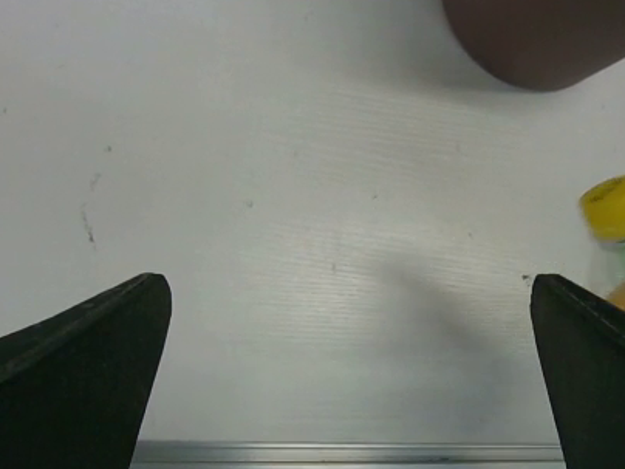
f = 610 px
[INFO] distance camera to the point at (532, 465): 40.5 centimetres
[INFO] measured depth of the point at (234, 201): 39.1 centimetres
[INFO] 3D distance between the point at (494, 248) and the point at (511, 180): 5.5 centimetres
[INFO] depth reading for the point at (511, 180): 43.9 centimetres
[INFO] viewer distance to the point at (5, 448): 9.1 centimetres
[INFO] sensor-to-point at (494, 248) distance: 42.6 centimetres
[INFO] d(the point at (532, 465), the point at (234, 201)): 27.0 centimetres
